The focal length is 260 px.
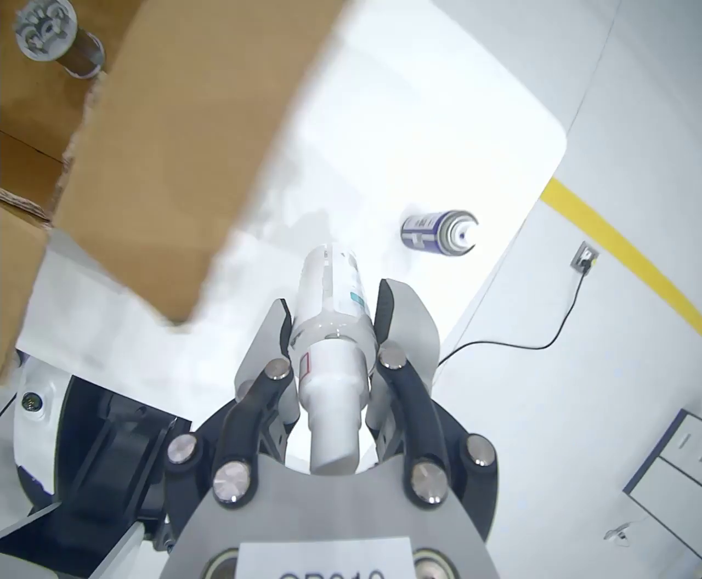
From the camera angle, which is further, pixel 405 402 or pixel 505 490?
pixel 505 490

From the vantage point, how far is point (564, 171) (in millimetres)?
1015

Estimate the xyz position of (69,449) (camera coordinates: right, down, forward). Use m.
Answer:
(-0.626, 0.372, 0.559)

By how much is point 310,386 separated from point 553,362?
4.993 feet

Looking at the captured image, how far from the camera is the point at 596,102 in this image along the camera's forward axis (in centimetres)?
97.2

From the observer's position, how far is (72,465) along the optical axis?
56.6cm

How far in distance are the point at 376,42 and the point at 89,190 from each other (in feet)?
1.014

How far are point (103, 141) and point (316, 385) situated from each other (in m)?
0.155

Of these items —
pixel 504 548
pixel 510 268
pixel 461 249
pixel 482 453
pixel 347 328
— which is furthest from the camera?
pixel 504 548

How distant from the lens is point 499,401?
46.50 inches

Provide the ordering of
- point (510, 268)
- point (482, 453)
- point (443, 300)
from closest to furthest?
point (482, 453)
point (443, 300)
point (510, 268)

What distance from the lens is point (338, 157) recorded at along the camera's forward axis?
11.67 inches

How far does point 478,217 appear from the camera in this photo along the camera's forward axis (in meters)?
0.339

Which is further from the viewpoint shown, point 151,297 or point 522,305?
point 522,305

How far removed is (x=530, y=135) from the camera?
1.066ft

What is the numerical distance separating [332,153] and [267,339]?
0.258 meters

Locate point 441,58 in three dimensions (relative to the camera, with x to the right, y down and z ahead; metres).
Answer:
(0.114, -0.262, 0.285)

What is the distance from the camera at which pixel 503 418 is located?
120.4cm

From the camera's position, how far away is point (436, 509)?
0.052 m

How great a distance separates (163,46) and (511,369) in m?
1.421

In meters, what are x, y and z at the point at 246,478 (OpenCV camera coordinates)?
(-0.020, 0.041, 0.055)

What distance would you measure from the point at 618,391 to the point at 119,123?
2.104 m

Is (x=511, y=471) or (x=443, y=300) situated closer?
(x=443, y=300)
